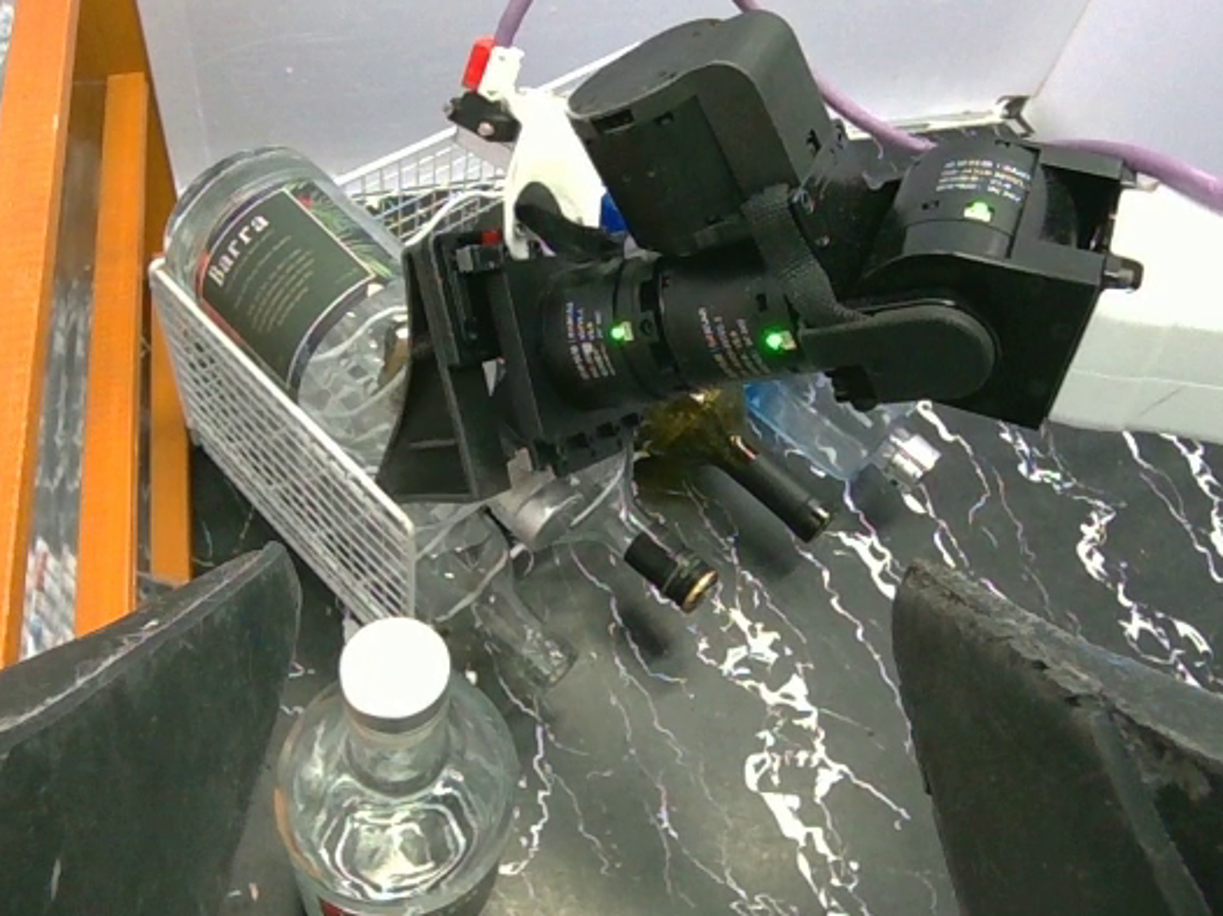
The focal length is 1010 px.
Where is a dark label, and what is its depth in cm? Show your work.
Location: (283, 276)
Endpoints: (230, 333), (332, 231)
Size in pixels = √((332 − 230)² + (333 − 231)²) = 144 px
True size ≈ 6.7 cm
Depth = focal length × true size ÷ size in pixels = 1010 × 6.7 ÷ 144 = 47.0 cm
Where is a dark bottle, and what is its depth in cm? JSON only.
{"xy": [693, 432], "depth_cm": 61.0}
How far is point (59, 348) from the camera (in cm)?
43.6
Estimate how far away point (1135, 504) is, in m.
0.701
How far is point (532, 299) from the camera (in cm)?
37.9
